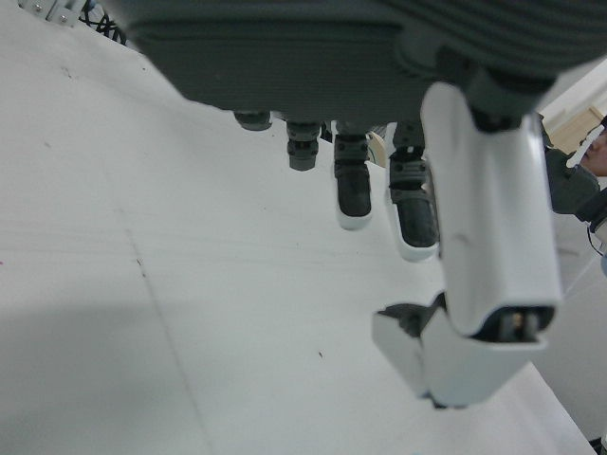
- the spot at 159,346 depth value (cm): 37
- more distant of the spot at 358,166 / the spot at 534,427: spot at 534,427
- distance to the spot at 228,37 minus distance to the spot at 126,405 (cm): -25
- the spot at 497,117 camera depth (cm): 8
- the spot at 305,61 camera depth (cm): 8
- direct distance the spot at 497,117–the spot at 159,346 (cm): 36
